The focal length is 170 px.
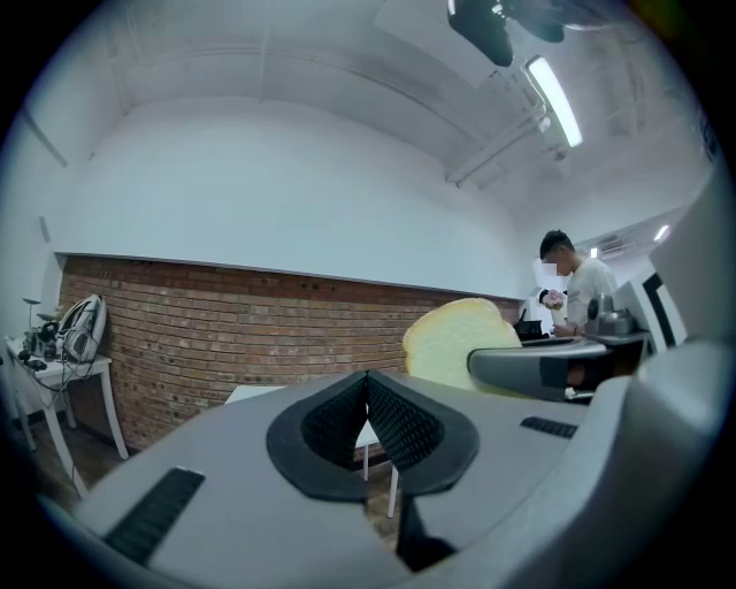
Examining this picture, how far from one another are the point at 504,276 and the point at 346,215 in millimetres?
2235

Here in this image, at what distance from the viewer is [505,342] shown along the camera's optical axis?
127mm

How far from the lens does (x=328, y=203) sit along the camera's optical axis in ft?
3.51

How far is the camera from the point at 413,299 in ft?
4.61

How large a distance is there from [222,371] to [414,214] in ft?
5.87

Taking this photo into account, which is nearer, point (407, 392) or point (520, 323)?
point (407, 392)

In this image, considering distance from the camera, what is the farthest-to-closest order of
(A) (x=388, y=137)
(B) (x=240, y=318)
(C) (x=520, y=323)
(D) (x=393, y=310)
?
(C) (x=520, y=323)
(A) (x=388, y=137)
(D) (x=393, y=310)
(B) (x=240, y=318)

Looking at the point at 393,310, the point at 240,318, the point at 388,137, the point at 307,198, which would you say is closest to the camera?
the point at 240,318

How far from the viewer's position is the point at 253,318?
2.964 ft

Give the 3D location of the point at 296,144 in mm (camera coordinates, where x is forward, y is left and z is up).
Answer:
(1021, 533, 1107)

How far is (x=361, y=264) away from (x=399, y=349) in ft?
2.30

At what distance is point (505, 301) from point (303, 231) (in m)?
2.77

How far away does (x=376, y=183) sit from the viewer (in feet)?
4.22

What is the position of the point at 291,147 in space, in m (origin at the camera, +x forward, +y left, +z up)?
(1.001, 0.555, 1.056)

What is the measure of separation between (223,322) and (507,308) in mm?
3253

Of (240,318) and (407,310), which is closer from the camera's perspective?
(240,318)

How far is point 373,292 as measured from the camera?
126.0cm

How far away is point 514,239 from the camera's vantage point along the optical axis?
2518 millimetres

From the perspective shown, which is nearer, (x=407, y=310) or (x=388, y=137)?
(x=407, y=310)

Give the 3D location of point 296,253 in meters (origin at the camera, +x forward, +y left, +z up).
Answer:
(0.935, 0.403, 0.214)

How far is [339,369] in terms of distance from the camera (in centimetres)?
106.5

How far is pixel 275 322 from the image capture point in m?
0.95

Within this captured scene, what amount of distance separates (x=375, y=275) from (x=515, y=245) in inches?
118.52
